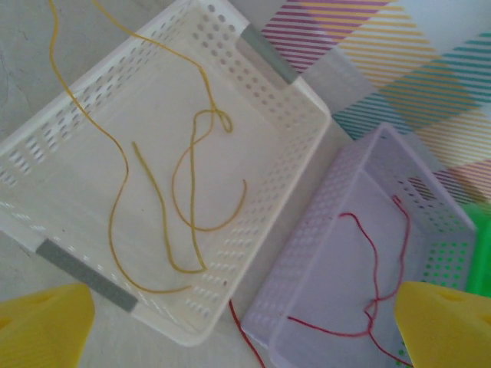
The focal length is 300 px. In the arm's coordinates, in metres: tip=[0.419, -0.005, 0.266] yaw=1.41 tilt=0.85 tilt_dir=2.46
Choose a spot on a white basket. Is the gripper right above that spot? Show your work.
White basket: pixel (62, 172)
Going straight down, the gripper lands at: (120, 275)
Gap right in the picture ≈ -0.063 m
Gap up in the picture ≈ 0.096 m
Picture right, in the arm's axes = (cos(yaw), sin(yaw)) = (cos(1.41), sin(1.41)) = (0.160, 0.987)
Picture up, in the arm's axes = (-sin(yaw), cos(yaw)) = (-0.987, 0.160)
Move = gap right * picture right + gap up * picture up = -0.063 * (0.160, 0.987) + 0.096 * (-0.987, 0.160) = (-0.105, -0.047) m
Goal = tip + move = (0.419, -0.005) + (-0.105, -0.047) = (0.314, -0.052) m
Length of the move = sqrt((-0.105)^2 + (-0.047)^2) = 0.115 m
Lined up (within 0.02 m)? 0.115 >= 0.02, so no
